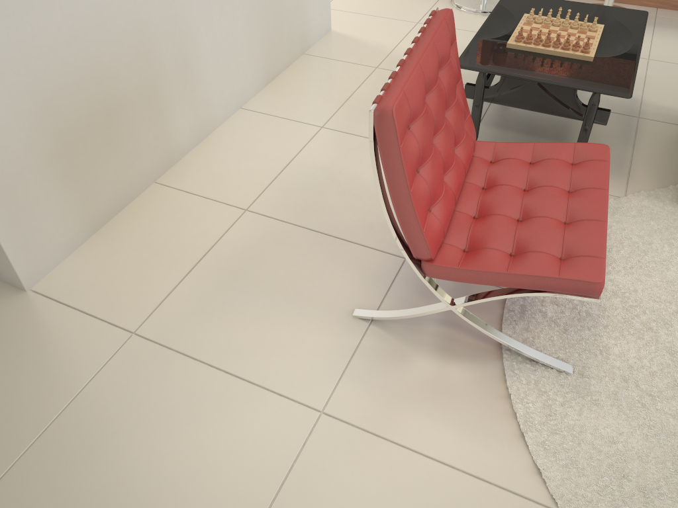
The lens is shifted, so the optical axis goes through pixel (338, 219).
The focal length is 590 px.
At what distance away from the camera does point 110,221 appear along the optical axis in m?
2.38

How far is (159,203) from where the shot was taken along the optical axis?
2.46 m

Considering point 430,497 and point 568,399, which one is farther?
point 568,399

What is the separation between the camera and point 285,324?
6.42 ft

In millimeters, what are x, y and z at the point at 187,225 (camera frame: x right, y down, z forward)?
(-611, 23, 2356)

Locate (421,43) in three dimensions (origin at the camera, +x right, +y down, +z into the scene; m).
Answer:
(0.24, -0.51, 1.70)

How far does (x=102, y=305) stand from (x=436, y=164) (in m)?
1.24

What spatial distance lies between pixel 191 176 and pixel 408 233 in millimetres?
1301

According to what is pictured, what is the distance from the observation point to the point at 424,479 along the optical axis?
1550 millimetres

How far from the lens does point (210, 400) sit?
1745mm

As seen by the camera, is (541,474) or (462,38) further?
(462,38)

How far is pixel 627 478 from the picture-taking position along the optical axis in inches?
60.3

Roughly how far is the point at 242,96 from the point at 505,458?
2157 millimetres

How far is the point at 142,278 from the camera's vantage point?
2137mm

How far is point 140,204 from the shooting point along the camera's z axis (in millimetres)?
2461

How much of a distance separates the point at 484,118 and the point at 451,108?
43.6 inches

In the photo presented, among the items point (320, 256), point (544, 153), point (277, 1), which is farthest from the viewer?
point (277, 1)

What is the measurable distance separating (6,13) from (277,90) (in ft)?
5.20

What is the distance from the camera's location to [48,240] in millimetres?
2124

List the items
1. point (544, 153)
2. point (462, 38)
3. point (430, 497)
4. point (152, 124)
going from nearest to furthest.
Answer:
point (430, 497) → point (544, 153) → point (152, 124) → point (462, 38)

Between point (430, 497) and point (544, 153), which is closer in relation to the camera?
point (430, 497)

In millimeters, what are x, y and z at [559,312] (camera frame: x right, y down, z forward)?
(738, 312, 1960)

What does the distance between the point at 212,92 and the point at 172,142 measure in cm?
35
